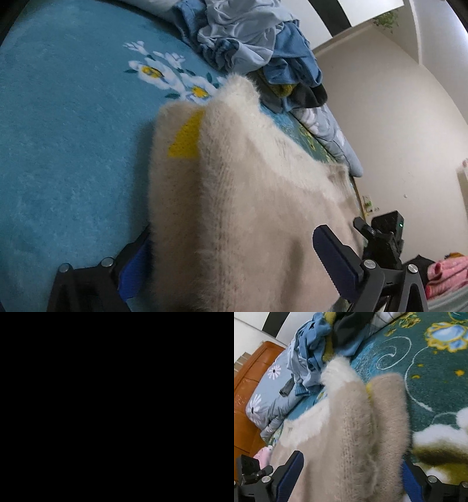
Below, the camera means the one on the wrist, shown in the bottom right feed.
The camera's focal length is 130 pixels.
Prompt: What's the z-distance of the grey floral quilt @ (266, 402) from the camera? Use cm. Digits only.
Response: 74.1

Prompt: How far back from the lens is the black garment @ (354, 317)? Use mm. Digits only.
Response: 245

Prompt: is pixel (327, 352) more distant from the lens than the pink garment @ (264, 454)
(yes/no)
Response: No.

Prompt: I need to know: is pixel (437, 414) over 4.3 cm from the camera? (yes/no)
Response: Yes.

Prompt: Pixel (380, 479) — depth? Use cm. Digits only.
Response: 8.9

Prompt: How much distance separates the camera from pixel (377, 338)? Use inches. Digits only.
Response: 10.5

